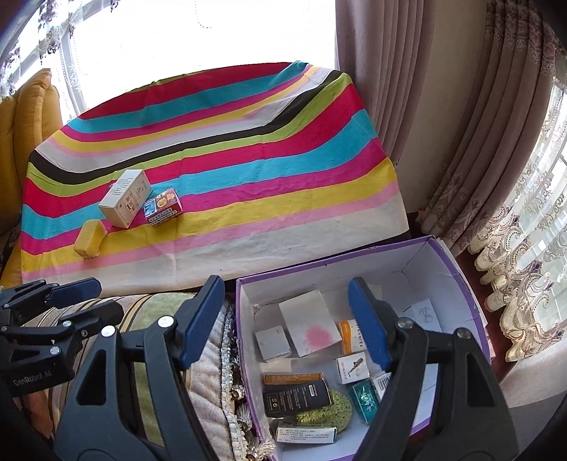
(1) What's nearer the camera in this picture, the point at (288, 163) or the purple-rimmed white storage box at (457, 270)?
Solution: I'd say the purple-rimmed white storage box at (457, 270).
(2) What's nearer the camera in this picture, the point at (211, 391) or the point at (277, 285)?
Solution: I'd say the point at (211, 391).
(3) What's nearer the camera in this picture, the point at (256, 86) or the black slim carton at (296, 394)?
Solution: I'd say the black slim carton at (296, 394).
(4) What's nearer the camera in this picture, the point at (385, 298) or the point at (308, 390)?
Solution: I'd say the point at (308, 390).
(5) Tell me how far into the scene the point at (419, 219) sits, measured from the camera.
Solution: I'd estimate 100.0 centimeters.
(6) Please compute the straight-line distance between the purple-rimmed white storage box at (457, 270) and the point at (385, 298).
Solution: I'd say 13.6 centimeters.
